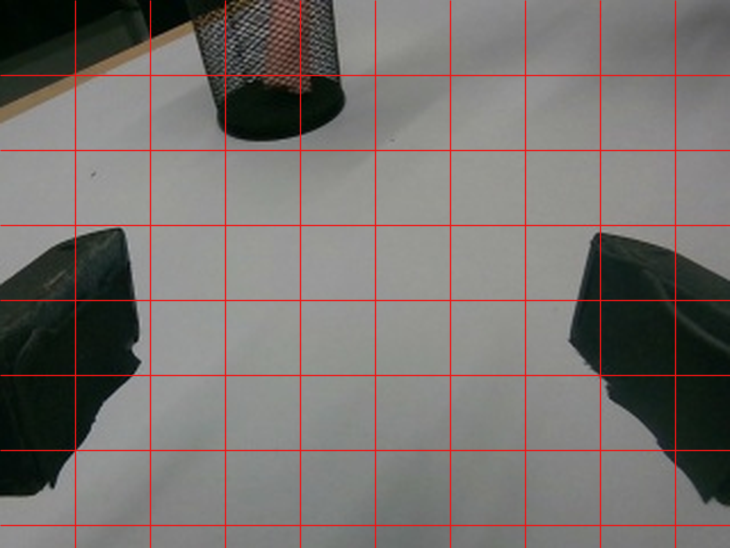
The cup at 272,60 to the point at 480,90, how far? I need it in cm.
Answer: approx. 12.9 cm
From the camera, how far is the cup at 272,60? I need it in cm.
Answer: approx. 27.8 cm
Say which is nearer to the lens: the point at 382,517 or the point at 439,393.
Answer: the point at 382,517
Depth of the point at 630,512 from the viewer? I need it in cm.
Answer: approx. 13.4 cm
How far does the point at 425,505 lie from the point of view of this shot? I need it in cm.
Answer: approx. 13.7 cm
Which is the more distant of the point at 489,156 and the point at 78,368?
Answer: the point at 489,156
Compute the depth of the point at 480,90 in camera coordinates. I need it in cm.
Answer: approx. 31.5 cm
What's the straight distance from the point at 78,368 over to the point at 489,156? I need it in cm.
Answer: approx. 22.9 cm
